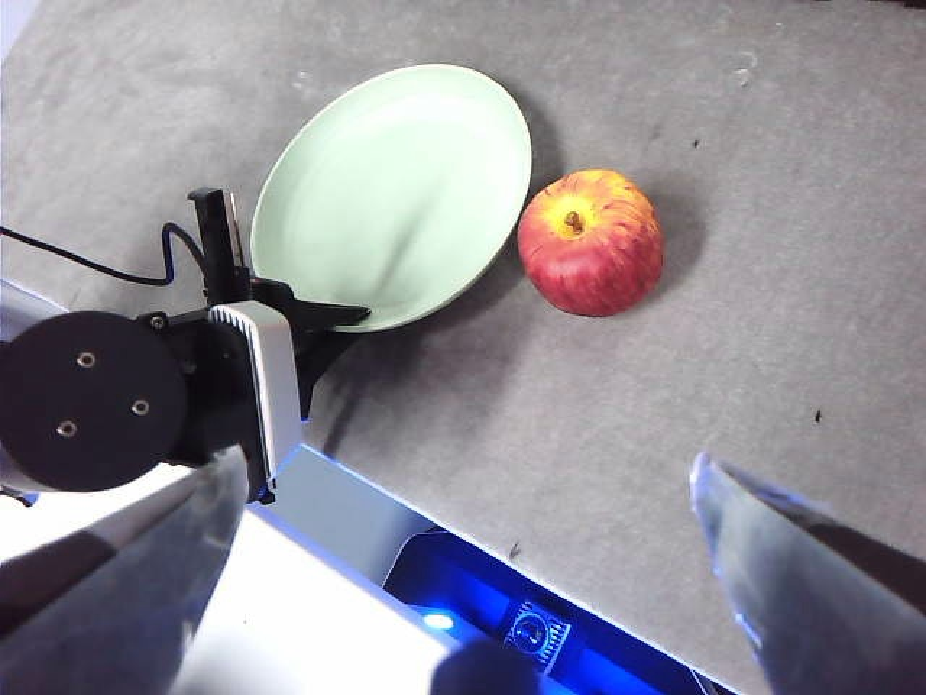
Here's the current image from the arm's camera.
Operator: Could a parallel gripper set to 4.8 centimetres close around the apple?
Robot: no
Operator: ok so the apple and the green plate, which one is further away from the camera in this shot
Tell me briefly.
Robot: The green plate is the more distant one.
